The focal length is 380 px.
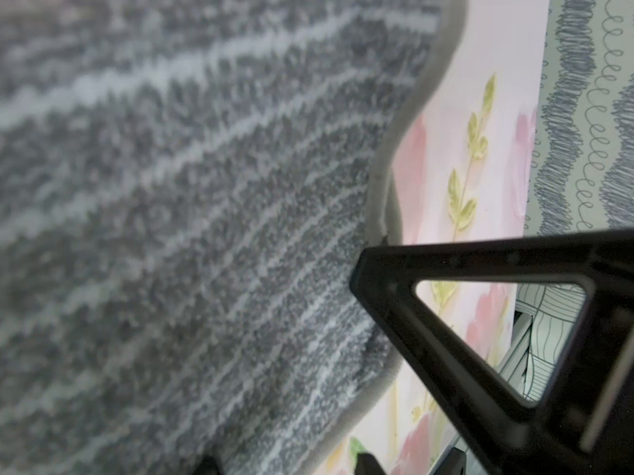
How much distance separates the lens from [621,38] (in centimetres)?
35.0

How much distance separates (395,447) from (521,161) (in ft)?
0.767

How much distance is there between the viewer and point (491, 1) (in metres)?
0.229

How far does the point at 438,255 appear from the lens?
10.4cm

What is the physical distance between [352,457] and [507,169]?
228 millimetres

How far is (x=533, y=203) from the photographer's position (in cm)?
42.6

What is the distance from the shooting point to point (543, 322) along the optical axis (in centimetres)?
44.9

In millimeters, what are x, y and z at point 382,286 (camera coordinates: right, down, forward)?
(20, 15, 120)

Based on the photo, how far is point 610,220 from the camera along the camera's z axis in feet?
1.258

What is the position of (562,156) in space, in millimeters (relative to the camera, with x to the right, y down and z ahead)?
(241, -74, 397)

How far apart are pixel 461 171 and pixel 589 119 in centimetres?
22.9

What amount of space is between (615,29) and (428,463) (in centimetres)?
37.0

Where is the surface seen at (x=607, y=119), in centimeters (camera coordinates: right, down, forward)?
(26.1, -9.8, 36.8)

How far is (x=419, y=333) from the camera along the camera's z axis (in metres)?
0.111

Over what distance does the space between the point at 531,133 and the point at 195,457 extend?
1.125ft

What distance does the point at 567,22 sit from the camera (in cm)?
37.1

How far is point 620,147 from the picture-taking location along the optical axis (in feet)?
1.204
